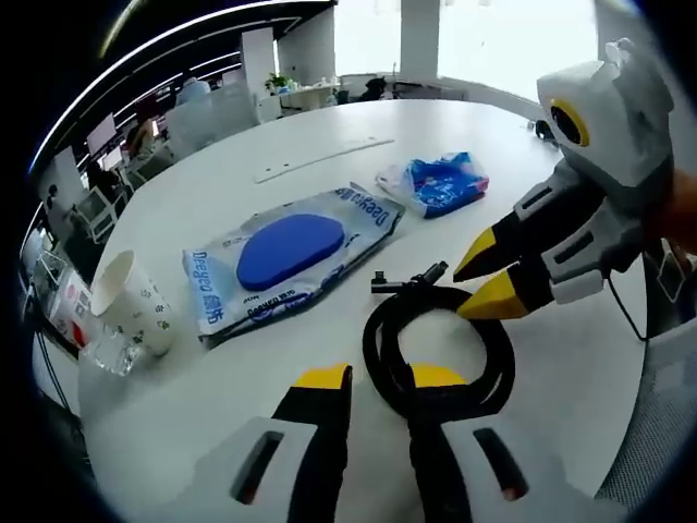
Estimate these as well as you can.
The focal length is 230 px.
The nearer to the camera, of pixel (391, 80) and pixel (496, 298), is pixel (496, 298).
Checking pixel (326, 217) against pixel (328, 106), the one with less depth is pixel (326, 217).
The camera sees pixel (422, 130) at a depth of 50.5 centimetres.
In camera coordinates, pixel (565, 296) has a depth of 8.5 centimetres.
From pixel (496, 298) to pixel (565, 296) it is 4.3 centimetres.
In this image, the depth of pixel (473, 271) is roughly 16.0 centimetres.
